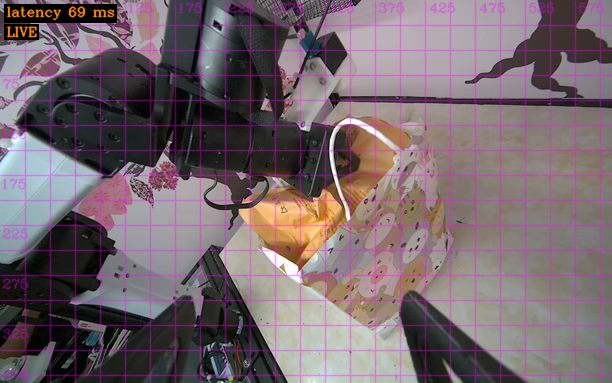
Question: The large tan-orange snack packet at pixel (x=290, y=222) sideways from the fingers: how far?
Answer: 5mm to the left

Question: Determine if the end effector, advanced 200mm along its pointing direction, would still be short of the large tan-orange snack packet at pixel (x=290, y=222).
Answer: No

